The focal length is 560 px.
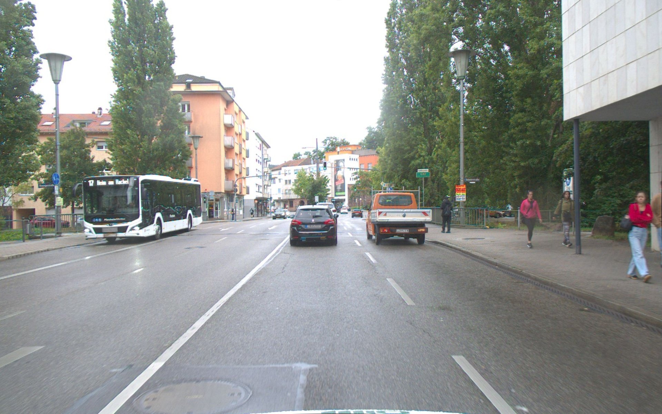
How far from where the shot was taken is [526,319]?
24.6 ft

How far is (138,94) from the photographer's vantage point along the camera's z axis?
196ft

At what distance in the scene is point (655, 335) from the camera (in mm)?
6602

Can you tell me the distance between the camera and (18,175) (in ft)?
103

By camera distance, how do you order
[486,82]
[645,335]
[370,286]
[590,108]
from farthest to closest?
[486,82] → [590,108] → [370,286] → [645,335]

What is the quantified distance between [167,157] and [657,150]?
2122 inches

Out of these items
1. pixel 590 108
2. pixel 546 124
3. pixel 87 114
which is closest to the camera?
pixel 590 108

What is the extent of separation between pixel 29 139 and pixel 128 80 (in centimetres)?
2997

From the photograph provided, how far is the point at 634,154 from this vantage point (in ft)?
56.2

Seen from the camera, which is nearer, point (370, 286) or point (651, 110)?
point (370, 286)

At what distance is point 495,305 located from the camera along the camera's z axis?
8464 mm

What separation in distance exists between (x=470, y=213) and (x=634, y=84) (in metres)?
20.4

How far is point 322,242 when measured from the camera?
2180 cm

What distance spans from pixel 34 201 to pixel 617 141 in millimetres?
74022

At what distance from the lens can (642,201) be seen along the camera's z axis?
10536mm

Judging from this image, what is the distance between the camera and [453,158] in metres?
32.4

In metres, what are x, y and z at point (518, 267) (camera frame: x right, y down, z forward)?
(4.09, 1.37, 12.50)

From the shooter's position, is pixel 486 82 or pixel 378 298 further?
pixel 486 82

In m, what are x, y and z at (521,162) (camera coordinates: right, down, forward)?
(9.48, -2.00, 28.46)

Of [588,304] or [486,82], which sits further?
[486,82]

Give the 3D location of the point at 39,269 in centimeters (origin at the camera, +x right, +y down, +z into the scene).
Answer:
(-823, 173, 1541)

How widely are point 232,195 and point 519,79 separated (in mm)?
56463

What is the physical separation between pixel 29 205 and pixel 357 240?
64696 millimetres
